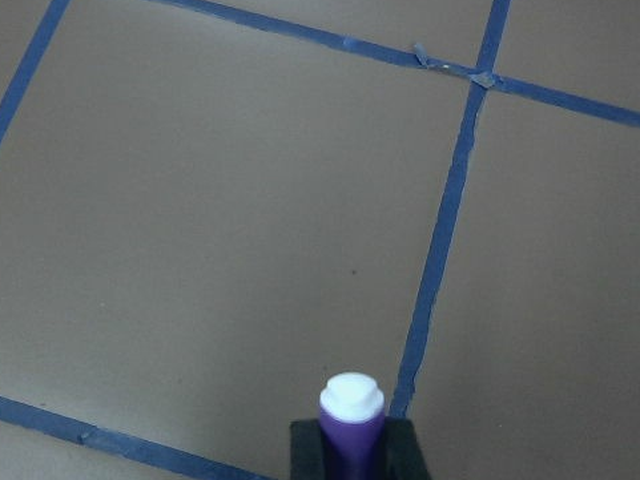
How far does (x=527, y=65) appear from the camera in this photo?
35.1cm

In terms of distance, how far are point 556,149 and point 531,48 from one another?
0.062 metres

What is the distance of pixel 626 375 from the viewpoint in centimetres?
31.3

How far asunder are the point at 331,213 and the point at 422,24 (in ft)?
0.407

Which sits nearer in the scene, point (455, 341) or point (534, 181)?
point (455, 341)

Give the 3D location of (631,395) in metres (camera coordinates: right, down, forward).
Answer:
(0.154, 0.077, 0.311)

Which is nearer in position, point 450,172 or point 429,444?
point 429,444

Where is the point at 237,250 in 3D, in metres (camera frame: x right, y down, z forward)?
(-0.042, 0.005, 0.320)

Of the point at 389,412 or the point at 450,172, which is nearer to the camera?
the point at 389,412

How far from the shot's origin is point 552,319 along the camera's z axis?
12.52 inches

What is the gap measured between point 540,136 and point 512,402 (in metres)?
0.143

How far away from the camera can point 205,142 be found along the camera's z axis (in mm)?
333

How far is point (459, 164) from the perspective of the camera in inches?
13.19

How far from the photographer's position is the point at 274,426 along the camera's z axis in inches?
11.85

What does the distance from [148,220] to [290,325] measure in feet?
0.301

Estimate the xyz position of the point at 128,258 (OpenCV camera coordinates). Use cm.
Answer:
(-9.8, 1.0, 31.7)

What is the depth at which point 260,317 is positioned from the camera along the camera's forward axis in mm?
313

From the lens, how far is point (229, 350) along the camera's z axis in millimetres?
308

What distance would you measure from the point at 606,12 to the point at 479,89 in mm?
92

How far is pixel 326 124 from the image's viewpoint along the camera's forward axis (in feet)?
1.108
